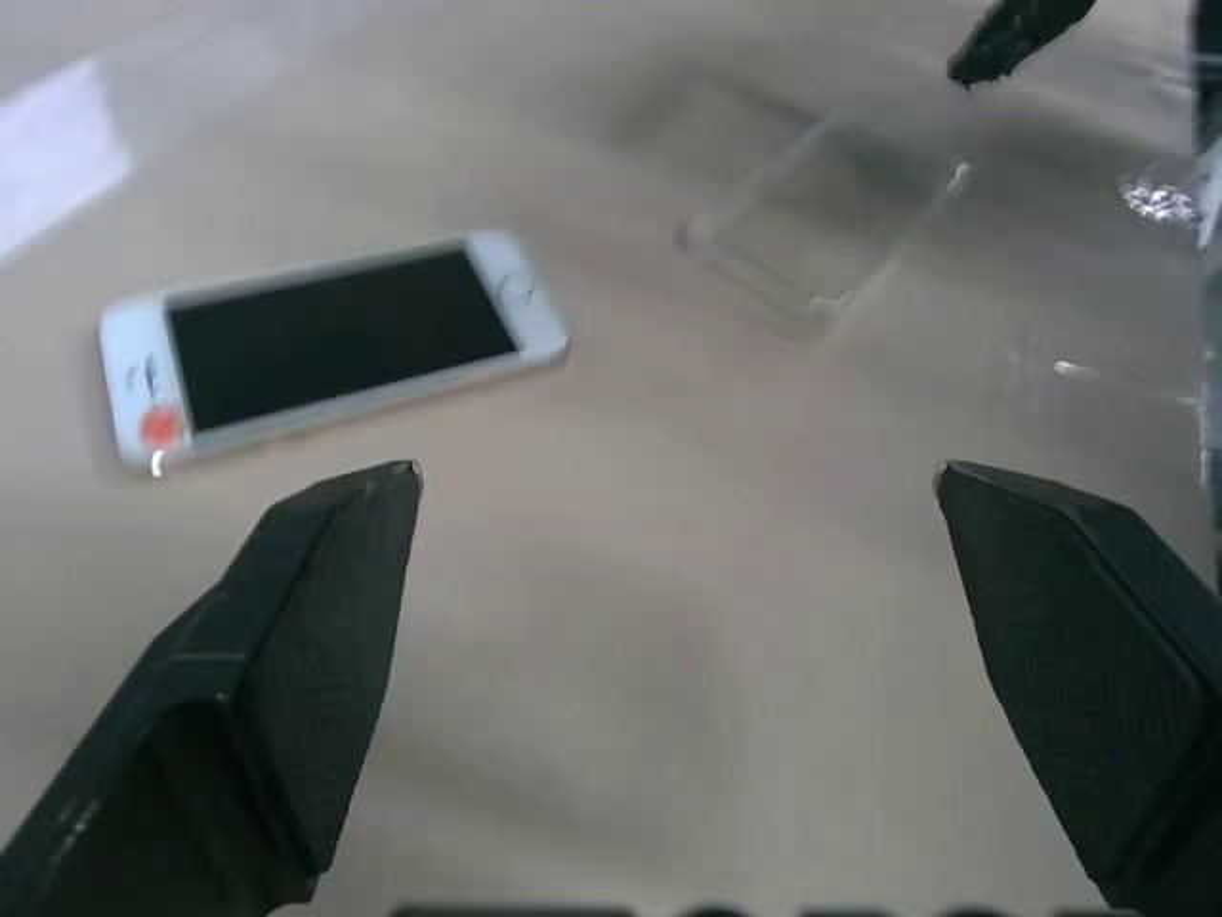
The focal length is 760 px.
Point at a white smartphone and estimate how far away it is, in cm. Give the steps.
Location: (222, 367)
Endpoints: (110, 396), (536, 275)
Apparent size = √((536 - 110)² + (396 - 275)²) = 443 px
Actual size ≈ 11.8 cm
Distance = focal length × actual size / apparent size = 760 × 11.8 / 443 = 20.2 cm
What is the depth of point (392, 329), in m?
0.210
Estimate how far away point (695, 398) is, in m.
0.215
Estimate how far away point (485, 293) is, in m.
0.223
